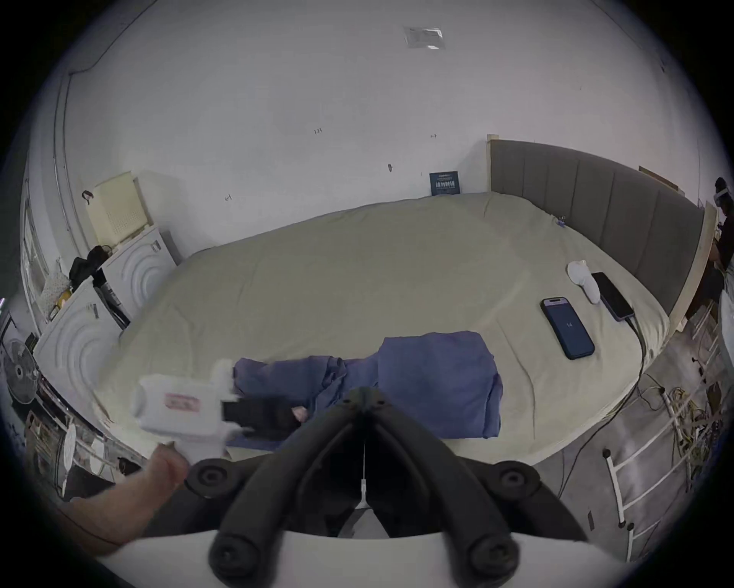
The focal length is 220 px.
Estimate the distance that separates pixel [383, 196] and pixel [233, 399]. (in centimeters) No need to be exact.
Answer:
120 centimeters
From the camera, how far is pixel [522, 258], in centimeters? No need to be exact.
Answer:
47 centimeters
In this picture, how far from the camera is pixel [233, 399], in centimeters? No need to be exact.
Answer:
19 centimeters
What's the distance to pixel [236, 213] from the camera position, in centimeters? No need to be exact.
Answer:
114 centimeters
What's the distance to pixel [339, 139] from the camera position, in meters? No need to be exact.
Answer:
0.95 meters
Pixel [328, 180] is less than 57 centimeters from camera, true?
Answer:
Nope
